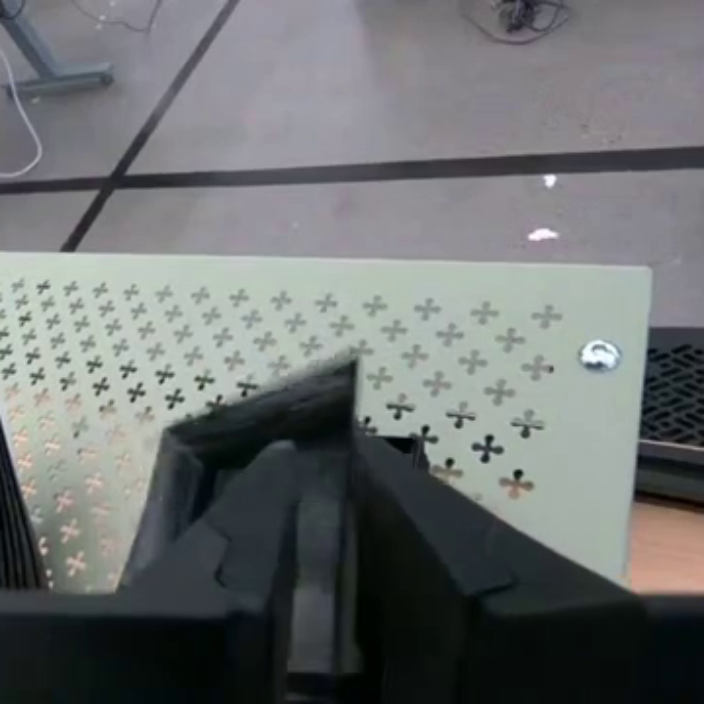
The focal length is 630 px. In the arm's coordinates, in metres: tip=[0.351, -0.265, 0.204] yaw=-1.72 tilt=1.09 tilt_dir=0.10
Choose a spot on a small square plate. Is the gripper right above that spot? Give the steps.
Small square plate: pixel (276, 423)
Where the gripper would land: (401, 567)
Gap right in the picture ≈ -0.014 m
Gap up in the picture ≈ 0.020 m
Picture right, in the arm's axes = (cos(yaw), sin(yaw)) = (cos(-1.72), sin(-1.72)) = (-0.149, -0.989)
Picture up, in the arm's axes = (-sin(yaw), cos(yaw)) = (0.989, -0.149)
Move = gap right * picture right + gap up * picture up = -0.014 * (-0.149, -0.989) + 0.020 * (0.989, -0.149) = (0.022, 0.011) m
New position = tip + move = (0.351, -0.265) + (0.022, 0.011) = (0.373, -0.254) m
Length of the move = sqrt(0.022^2 + 0.011^2) = 0.025 m
Lined up (within 0.02 m)? 0.025 >= 0.02, so no
